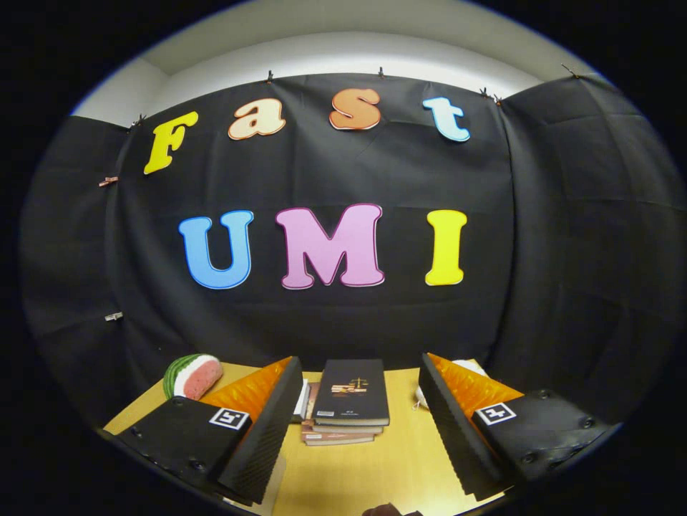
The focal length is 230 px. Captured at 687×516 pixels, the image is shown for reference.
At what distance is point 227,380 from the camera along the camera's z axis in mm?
634

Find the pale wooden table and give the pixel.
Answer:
(398, 459)

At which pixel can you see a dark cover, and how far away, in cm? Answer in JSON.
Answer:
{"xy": [351, 402], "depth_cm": 41.1}

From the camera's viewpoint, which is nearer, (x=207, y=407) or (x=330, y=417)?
(x=207, y=407)

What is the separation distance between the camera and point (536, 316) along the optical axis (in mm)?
674

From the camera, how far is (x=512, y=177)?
2.561 ft

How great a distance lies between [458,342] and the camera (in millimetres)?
830

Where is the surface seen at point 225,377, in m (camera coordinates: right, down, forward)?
(-0.433, 0.476, 0.656)

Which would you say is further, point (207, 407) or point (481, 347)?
point (481, 347)

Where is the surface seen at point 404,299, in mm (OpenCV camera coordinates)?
(217, 168, 806)

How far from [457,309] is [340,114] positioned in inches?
38.33

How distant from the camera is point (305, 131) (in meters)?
0.733

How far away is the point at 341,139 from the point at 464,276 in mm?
738

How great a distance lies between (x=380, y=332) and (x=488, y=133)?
3.555 feet

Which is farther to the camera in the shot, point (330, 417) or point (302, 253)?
point (302, 253)

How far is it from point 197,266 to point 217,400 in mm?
877

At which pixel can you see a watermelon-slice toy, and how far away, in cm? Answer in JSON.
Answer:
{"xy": [192, 375], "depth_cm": 50.7}

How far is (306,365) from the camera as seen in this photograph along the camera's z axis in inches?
32.55

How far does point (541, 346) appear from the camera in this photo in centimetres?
61.7

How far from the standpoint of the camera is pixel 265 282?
79.9cm
